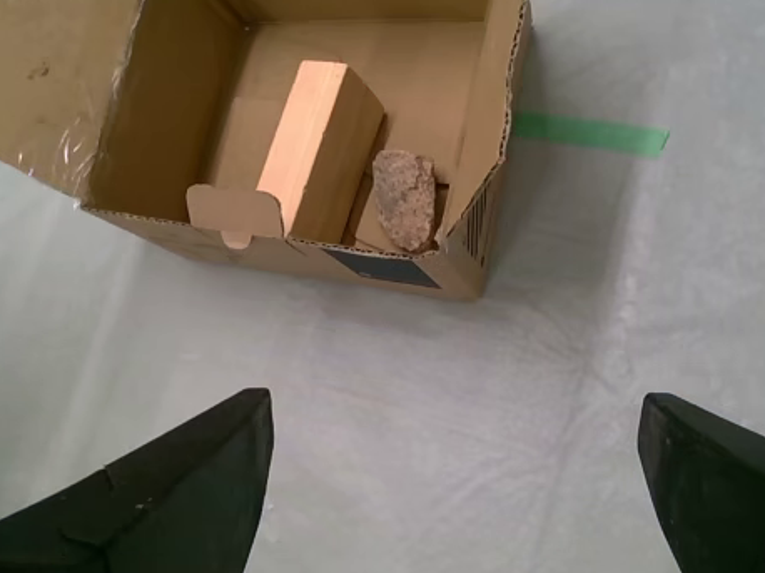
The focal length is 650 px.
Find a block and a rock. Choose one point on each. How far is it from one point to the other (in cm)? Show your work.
Block: pixel (331, 117), depth ≈ 39.3 cm
Rock: pixel (401, 172), depth ≈ 40.5 cm
Difference across the image ≈ 5.2 cm
Depth difference = 40.5 − 39.3 = 1.2 cm
Straight-line distance = √(difference across the image² + depth difference²) = √(5.2² + 1.2²) = 5.3 cm
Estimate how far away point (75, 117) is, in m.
0.39
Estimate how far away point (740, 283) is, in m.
0.36
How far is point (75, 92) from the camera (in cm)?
38.9
